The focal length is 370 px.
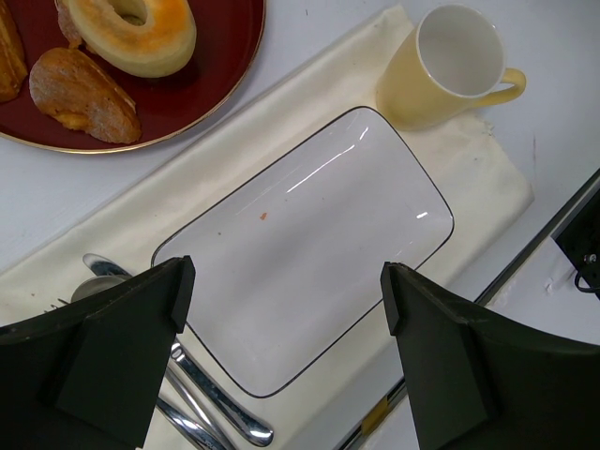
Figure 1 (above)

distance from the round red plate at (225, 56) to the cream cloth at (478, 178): 11.2 in
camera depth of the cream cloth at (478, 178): 15.2 in
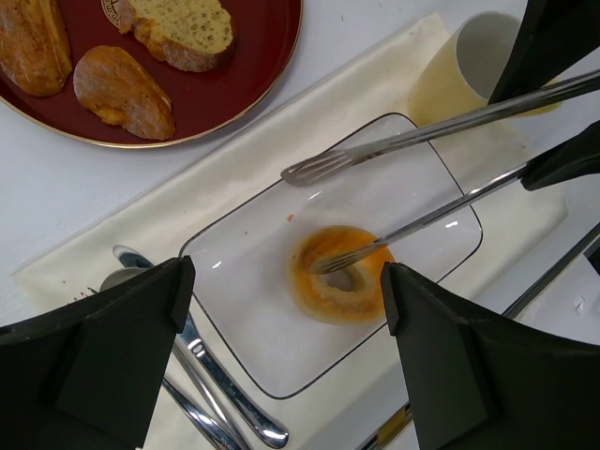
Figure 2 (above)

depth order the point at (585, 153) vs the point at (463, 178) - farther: The point at (463, 178)
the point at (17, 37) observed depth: 11.7 in
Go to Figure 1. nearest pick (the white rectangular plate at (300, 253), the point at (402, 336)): The point at (402, 336)
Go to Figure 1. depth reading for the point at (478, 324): 3.3 in
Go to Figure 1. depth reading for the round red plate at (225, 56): 13.7 in
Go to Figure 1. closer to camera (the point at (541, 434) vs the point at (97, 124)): The point at (541, 434)
